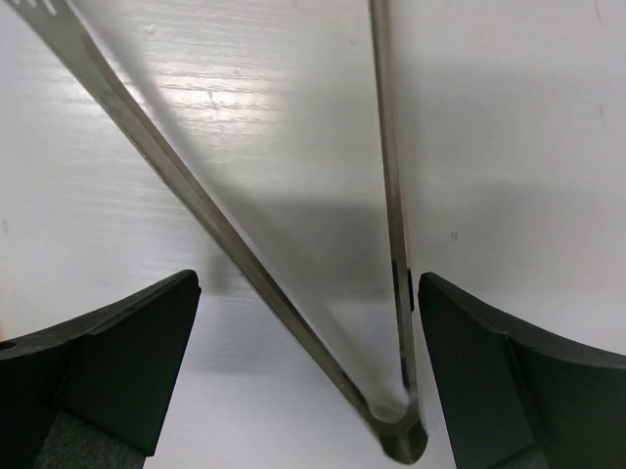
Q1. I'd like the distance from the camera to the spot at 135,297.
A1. ~11.2 centimetres

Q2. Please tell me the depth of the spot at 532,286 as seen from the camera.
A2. ~16.7 centimetres

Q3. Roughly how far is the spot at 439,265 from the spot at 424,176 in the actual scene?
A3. ~3.9 centimetres

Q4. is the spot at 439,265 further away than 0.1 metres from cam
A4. yes

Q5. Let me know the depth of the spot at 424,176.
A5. ~15.2 centimetres

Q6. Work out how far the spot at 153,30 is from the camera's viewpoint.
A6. ~13.4 centimetres

